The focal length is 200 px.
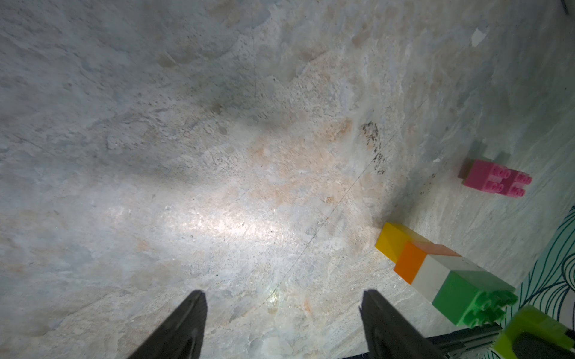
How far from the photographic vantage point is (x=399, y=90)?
179 mm

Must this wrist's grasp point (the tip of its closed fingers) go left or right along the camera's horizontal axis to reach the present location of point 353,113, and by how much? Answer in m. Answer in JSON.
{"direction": "right", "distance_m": 0.059}

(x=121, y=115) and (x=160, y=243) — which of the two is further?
(x=160, y=243)

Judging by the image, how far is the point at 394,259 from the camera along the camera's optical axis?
0.213 meters

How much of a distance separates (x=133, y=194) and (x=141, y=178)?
0.012m

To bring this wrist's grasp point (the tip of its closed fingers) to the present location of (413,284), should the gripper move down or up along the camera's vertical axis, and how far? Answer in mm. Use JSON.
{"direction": "down", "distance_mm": 34}

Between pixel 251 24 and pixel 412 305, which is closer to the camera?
pixel 251 24

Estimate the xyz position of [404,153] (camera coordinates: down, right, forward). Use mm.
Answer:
(-29, 124, 207)

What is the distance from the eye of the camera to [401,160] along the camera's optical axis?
0.209 meters

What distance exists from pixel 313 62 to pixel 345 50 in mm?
28

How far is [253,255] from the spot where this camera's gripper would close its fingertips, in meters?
0.088

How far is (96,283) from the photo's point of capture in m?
0.139

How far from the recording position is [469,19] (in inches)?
7.19

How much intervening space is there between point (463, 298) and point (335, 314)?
146mm

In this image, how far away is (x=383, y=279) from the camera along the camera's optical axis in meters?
0.268

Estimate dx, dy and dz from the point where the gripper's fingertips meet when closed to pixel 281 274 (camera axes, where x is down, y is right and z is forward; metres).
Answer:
(0.034, -0.003, 0.103)

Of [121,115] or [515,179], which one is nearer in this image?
[121,115]

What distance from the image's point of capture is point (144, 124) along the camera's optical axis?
0.121 meters

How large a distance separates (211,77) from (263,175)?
7.1 cm

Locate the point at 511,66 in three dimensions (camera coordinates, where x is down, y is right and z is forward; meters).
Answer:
(-0.122, 0.253, 0.224)

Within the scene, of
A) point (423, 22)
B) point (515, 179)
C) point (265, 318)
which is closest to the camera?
point (423, 22)

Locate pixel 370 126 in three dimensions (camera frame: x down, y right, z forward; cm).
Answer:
(-4.8, 7.7, 18.1)

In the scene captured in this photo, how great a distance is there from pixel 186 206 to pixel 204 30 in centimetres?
10.5

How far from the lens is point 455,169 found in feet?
0.814

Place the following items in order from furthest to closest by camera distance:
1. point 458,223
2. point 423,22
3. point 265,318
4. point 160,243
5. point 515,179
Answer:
1. point 458,223
2. point 515,179
3. point 265,318
4. point 423,22
5. point 160,243

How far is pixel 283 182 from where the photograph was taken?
0.167 meters

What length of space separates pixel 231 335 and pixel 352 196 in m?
0.177
